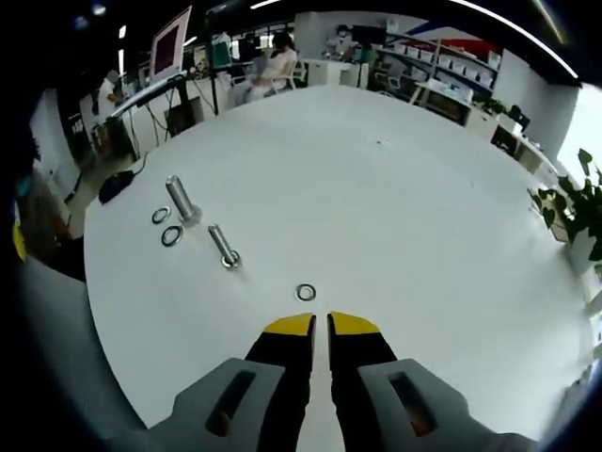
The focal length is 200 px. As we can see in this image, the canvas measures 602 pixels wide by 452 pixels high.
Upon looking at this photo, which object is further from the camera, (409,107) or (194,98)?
(194,98)

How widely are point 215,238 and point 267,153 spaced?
22.5 centimetres

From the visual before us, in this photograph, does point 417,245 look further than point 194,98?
No

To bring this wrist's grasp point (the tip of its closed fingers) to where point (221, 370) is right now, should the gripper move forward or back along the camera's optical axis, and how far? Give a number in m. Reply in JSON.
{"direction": "back", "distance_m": 0.079}

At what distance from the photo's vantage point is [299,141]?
0.363 metres

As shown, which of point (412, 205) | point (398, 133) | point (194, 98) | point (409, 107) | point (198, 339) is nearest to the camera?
point (198, 339)

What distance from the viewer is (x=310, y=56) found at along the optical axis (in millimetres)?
3694

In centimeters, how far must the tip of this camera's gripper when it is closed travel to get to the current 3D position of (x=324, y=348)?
5.0

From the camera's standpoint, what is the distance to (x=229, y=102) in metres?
1.599

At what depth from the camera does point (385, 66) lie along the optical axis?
356.8cm

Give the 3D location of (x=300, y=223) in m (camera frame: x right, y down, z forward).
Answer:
(-0.016, 0.000, 0.226)

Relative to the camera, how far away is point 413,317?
154 mm

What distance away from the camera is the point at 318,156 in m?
0.325

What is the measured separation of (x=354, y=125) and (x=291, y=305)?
429mm

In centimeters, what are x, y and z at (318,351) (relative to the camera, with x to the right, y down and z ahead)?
(0.3, 10.5, 13.7)

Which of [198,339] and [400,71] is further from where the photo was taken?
[400,71]

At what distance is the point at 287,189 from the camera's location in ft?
0.867

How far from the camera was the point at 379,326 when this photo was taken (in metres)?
0.151

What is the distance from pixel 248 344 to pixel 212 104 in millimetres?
2043

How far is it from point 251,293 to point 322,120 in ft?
1.433

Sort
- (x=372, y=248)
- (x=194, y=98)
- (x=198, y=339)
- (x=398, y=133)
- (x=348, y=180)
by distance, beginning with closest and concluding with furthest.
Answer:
1. (x=198, y=339)
2. (x=372, y=248)
3. (x=348, y=180)
4. (x=398, y=133)
5. (x=194, y=98)

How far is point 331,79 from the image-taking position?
2652 mm

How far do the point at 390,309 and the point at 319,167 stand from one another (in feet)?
0.750

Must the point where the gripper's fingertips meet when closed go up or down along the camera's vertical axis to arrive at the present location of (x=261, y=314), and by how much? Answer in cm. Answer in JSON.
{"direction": "down", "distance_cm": 2.5}

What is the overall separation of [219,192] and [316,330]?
22.3cm

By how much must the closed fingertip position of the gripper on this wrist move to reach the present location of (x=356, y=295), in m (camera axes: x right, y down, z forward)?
(0.027, 0.011, 0.044)

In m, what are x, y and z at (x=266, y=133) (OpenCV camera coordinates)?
(-0.105, -0.197, 0.392)
